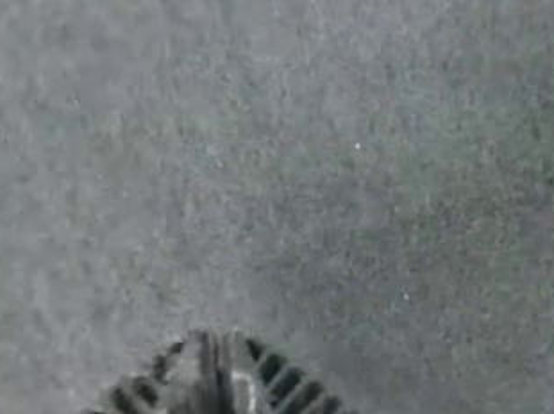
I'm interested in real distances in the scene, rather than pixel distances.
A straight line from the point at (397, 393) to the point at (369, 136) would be 4.6 cm long.
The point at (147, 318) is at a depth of 14.6 cm.
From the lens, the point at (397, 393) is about 14.3 cm away.
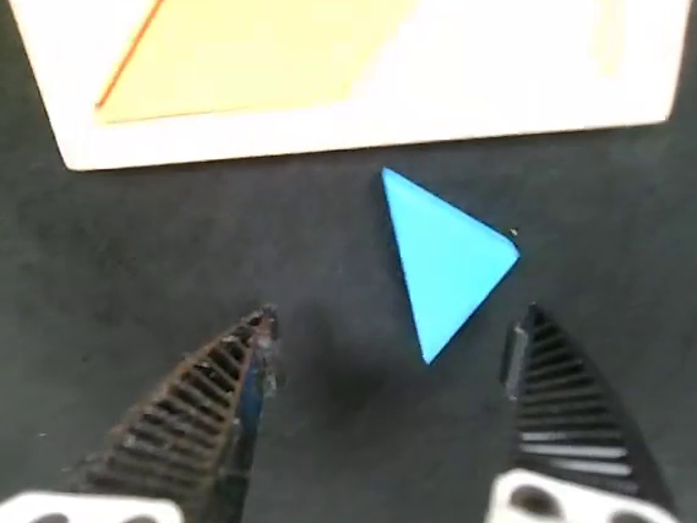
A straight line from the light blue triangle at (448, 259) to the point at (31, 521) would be 9.4 cm long.
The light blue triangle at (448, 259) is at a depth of 13.1 cm.
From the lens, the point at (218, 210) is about 13.1 cm away.
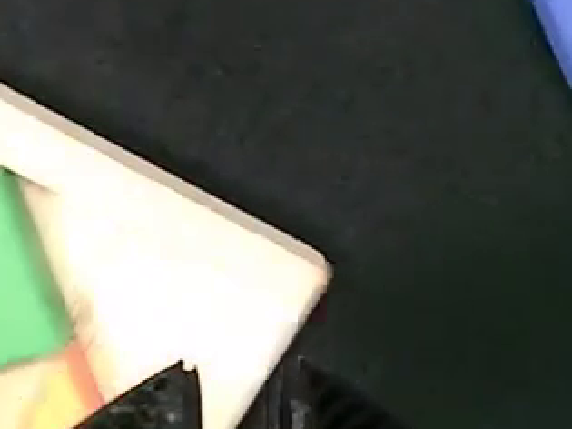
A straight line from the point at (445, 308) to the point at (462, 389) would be 1.8 cm long.
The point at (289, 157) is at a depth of 15.0 cm.
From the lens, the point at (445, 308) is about 16.0 cm away.
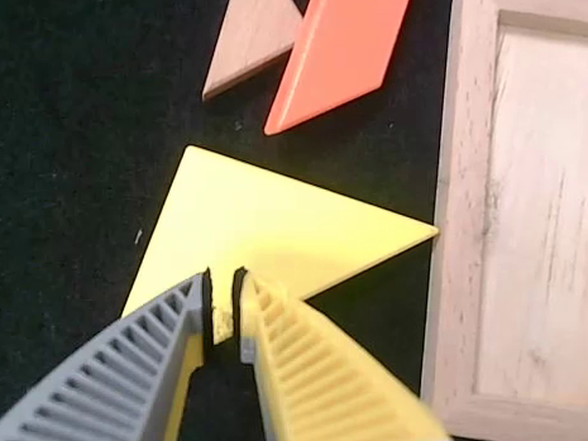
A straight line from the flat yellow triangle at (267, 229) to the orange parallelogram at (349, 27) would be 5.7 cm long.
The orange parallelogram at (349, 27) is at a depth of 15.0 cm.
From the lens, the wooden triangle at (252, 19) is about 15.3 cm away.
